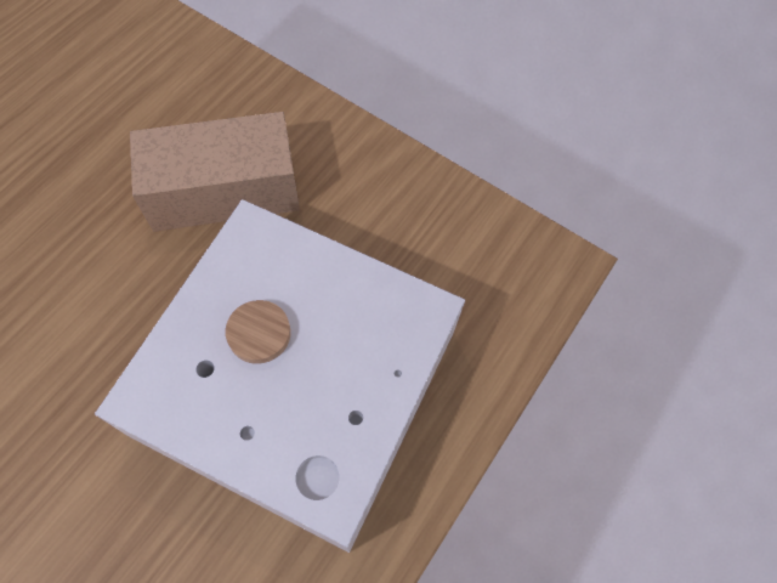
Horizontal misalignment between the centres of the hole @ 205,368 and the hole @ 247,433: 6 cm
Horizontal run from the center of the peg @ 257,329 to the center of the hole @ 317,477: 11 cm
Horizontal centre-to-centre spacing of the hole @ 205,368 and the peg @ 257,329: 4 cm
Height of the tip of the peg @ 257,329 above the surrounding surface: 1 cm
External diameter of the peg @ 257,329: 5 cm
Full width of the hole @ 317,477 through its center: 3 cm
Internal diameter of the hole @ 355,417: 1 cm
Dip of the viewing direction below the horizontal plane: 66 deg
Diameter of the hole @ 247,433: 1 cm
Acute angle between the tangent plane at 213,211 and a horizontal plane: 90 deg
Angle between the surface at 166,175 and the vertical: 90 deg
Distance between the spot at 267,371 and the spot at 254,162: 19 cm
